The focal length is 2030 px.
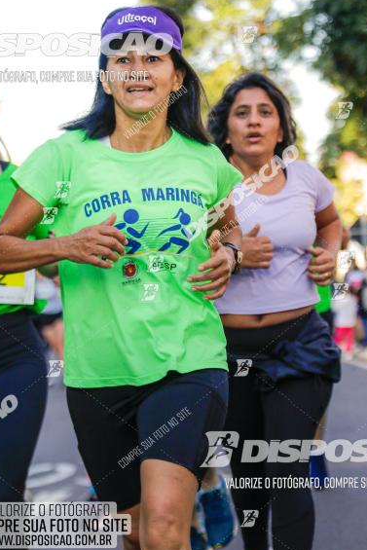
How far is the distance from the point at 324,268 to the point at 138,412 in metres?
2.12

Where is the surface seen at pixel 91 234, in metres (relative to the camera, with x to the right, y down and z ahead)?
(-0.25, -0.11, 5.46)

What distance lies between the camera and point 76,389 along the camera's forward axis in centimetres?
582

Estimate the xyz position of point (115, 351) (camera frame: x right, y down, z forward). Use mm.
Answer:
(-191, 215, 5688)

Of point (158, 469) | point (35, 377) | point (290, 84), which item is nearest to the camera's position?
point (158, 469)

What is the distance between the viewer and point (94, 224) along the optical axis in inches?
223

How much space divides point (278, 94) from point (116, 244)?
2590 mm

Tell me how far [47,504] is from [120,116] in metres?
5.85

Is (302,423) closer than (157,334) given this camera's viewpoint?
No

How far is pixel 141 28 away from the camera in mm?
5884

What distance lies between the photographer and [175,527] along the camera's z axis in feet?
17.3

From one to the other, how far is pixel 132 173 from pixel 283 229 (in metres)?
1.86

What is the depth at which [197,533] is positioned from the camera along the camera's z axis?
901 centimetres

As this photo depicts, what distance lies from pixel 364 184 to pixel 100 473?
3426 centimetres

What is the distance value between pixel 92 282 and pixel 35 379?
130 centimetres

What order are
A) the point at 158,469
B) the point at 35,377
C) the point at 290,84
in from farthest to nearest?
the point at 290,84, the point at 35,377, the point at 158,469

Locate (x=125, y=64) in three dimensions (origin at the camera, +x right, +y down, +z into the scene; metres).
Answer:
(-0.17, -0.61, 5.95)

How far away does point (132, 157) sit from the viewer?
19.0 ft

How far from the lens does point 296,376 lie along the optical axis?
7.31 meters

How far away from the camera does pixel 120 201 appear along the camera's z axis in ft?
18.6

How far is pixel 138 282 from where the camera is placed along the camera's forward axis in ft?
18.5

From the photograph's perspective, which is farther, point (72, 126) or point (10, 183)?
point (10, 183)

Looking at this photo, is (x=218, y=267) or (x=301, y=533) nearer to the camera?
(x=218, y=267)
